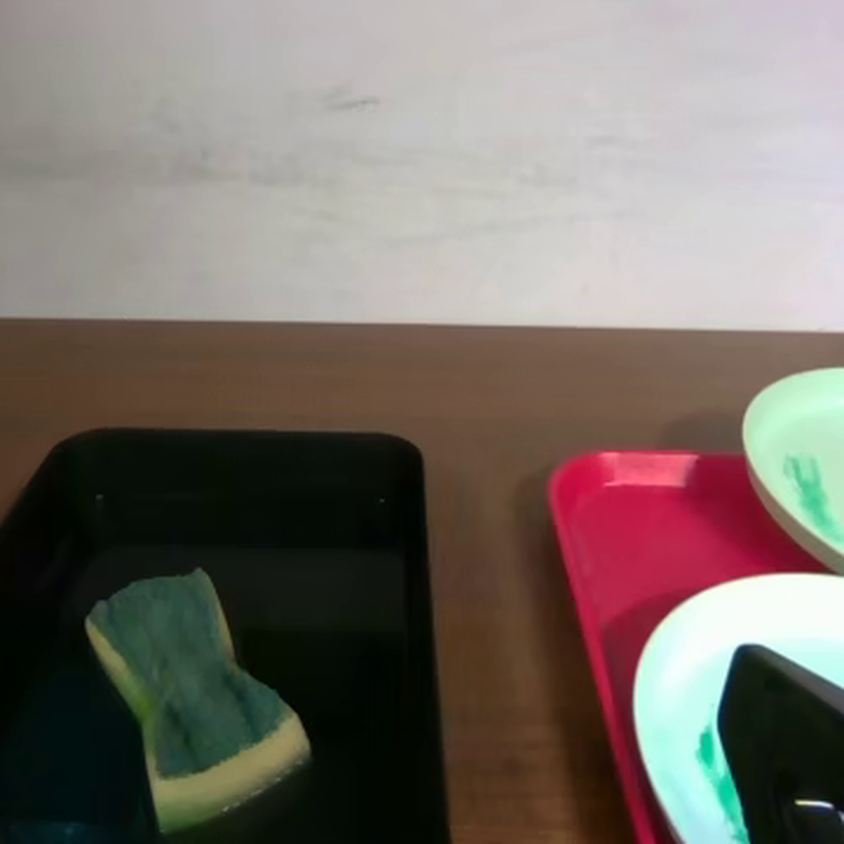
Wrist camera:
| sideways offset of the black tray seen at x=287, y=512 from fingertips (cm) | 3 to the left |
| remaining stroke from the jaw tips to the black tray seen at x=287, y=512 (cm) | 27 |
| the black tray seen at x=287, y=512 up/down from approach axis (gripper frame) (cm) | 14 down |
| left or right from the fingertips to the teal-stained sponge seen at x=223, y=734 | left |
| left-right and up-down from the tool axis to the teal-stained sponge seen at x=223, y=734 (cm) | 4 to the left, 13 down |
